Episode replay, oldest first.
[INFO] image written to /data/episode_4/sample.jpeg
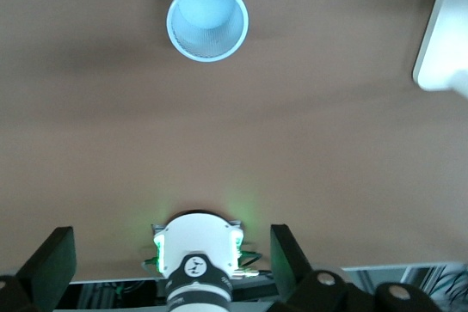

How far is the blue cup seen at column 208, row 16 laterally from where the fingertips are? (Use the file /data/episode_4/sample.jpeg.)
Right by 1.3 inches
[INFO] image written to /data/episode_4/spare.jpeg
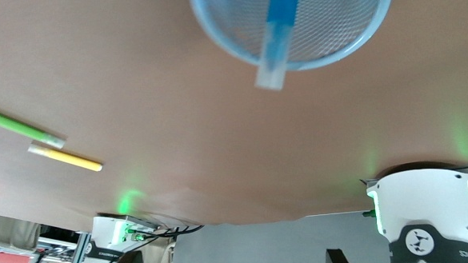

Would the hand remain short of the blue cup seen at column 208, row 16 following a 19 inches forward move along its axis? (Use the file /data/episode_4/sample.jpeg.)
No
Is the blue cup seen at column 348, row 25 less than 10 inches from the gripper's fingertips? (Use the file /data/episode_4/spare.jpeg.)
Yes
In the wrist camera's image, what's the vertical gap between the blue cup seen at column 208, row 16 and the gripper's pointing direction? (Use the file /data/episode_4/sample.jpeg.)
Up by 6.0 inches
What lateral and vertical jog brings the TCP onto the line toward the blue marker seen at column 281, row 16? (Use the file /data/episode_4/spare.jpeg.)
Right by 1.0 inches; up by 5.0 inches
